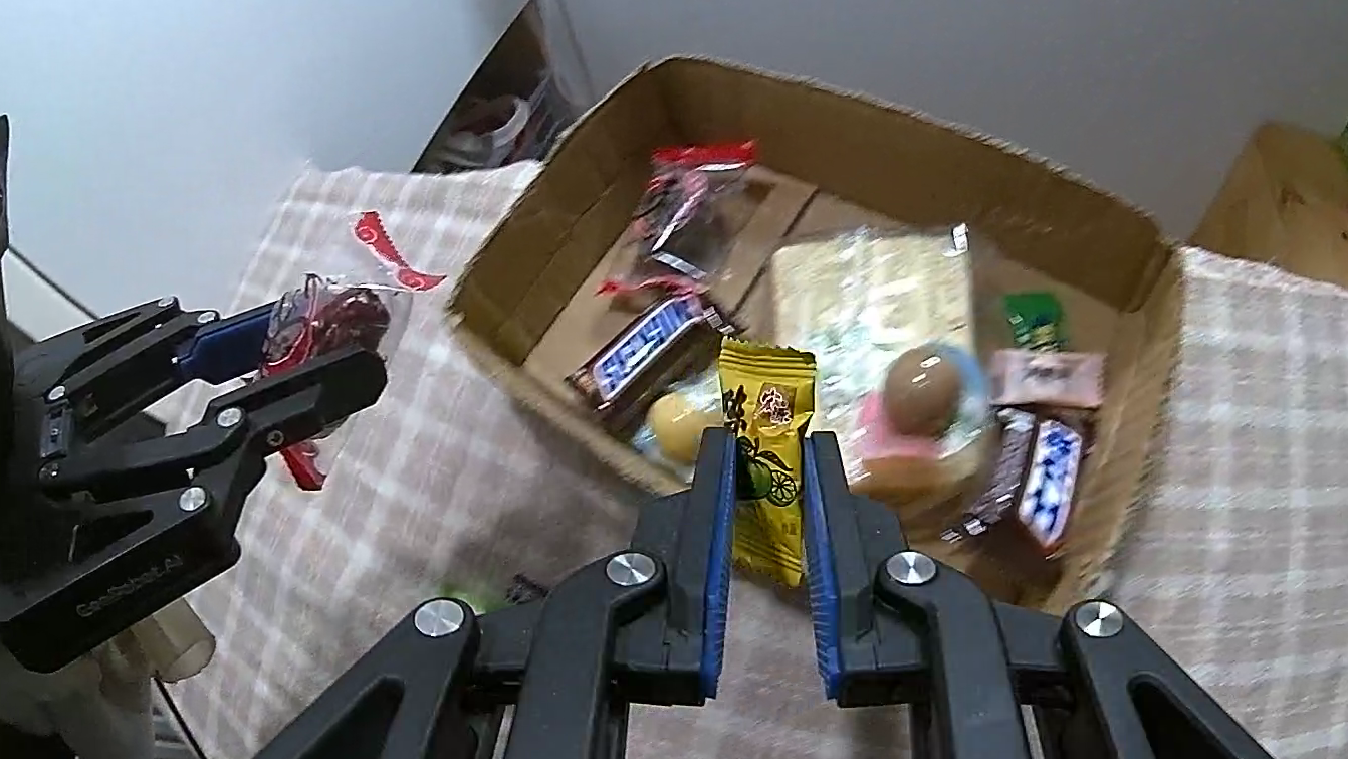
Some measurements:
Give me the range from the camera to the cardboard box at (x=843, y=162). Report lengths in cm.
Approximately 27.8 cm
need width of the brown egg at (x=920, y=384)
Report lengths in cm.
Approximately 2.4 cm
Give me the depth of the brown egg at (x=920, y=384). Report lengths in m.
Approximately 0.183 m
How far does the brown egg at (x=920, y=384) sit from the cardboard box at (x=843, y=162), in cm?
Approximately 12.9 cm
